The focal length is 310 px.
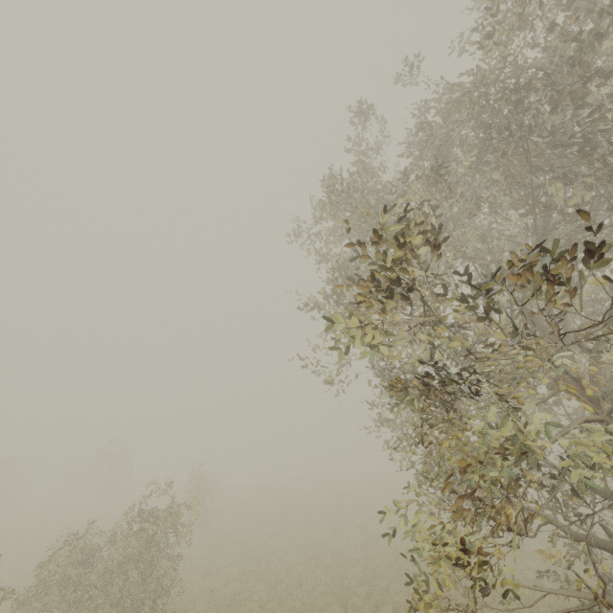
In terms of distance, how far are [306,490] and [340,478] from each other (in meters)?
9.18

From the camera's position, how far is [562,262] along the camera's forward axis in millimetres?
2559

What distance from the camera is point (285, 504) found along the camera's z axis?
29594 millimetres

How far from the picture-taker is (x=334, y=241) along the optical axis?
29.3ft

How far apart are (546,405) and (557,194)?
20.9 feet

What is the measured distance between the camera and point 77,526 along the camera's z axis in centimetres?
2389

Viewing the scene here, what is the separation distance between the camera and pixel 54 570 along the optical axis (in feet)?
31.7

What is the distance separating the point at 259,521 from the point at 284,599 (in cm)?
1145

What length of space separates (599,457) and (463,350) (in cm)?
334

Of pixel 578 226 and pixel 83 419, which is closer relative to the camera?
pixel 578 226

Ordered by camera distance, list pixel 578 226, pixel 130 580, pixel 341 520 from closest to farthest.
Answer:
1. pixel 578 226
2. pixel 130 580
3. pixel 341 520

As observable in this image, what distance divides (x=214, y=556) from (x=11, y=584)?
912cm

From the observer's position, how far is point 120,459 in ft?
108

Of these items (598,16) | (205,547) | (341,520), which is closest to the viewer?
(598,16)

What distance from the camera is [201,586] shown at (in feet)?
43.6

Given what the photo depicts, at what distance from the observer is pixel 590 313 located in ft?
25.2

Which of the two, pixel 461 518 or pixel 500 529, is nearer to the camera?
pixel 500 529

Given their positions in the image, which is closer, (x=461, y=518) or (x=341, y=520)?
(x=461, y=518)

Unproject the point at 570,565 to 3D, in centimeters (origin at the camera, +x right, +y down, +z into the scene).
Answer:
(351, 344, 407)

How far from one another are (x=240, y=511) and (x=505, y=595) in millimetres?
28337
